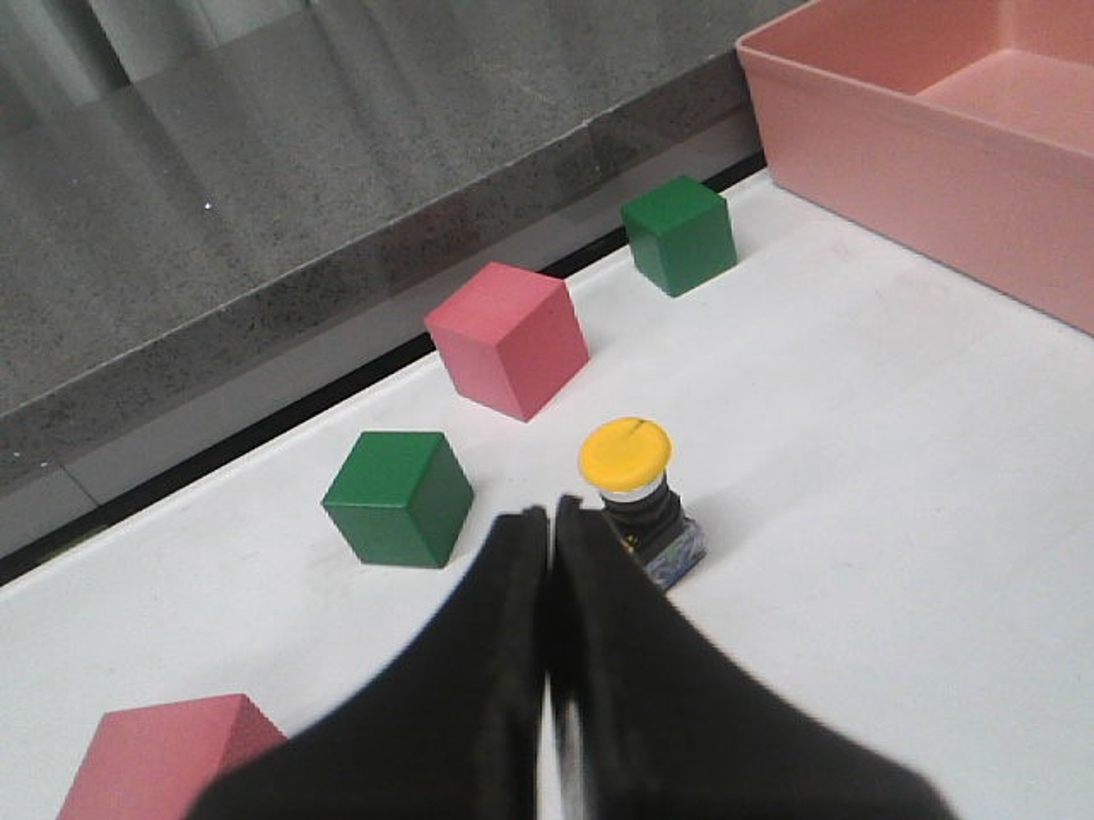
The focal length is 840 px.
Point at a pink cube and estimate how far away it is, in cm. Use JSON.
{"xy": [506, 332], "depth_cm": 44.9}
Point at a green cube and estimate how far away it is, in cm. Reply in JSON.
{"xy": [400, 494], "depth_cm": 39.4}
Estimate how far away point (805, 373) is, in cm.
44.1
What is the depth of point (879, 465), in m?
0.384
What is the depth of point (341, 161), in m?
0.607
